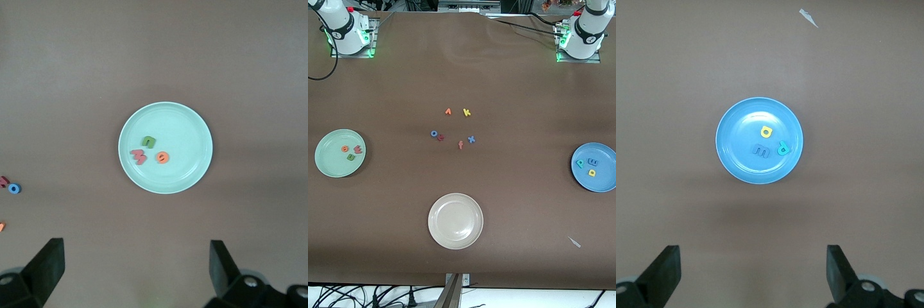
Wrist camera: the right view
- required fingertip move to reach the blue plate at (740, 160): left: 5.9cm, up: 1.8cm, forward: 42.1cm
